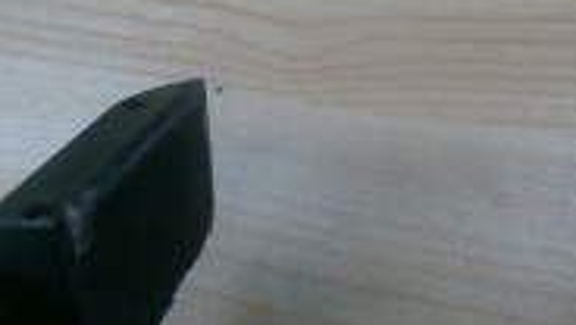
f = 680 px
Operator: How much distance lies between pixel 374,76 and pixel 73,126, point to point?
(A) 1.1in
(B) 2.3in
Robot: (B) 2.3in
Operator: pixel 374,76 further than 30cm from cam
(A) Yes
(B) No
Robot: (B) No
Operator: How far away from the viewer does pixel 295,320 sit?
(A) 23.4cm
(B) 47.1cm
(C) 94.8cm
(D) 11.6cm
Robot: (D) 11.6cm
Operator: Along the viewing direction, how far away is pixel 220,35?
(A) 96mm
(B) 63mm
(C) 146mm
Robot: (C) 146mm
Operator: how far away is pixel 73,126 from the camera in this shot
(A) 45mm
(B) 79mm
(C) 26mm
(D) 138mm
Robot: (D) 138mm
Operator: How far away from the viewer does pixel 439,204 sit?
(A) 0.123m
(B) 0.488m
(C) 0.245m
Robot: (A) 0.123m
